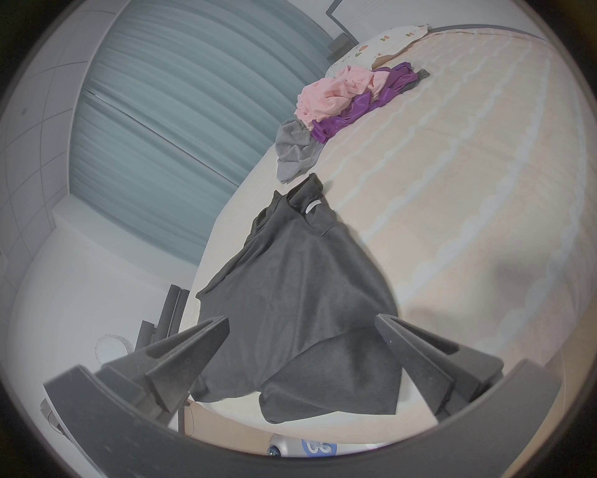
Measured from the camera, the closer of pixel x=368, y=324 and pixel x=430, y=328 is pixel x=430, y=328.
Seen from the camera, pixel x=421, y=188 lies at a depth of fourteen centimetres.
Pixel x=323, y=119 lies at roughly thirty-five centimetres from the camera.
